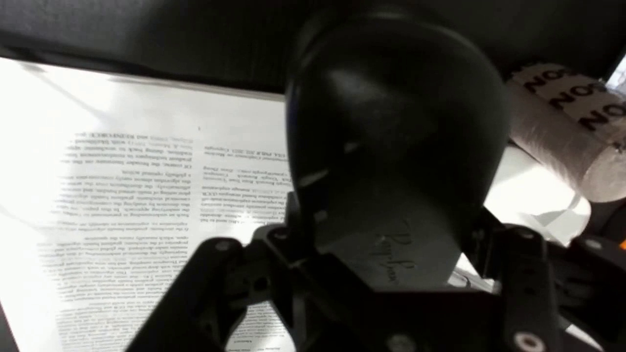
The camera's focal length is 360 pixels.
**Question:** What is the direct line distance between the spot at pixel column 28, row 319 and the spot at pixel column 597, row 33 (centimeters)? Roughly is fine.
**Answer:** 41 cm.

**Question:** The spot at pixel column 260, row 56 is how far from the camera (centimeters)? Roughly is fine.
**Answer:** 18 cm.

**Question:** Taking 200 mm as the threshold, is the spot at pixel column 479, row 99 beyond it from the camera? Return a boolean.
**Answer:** False

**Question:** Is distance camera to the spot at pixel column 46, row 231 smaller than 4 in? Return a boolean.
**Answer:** False

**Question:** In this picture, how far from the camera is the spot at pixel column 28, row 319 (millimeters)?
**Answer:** 241 mm.

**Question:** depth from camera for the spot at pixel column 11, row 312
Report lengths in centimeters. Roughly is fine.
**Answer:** 24 cm.

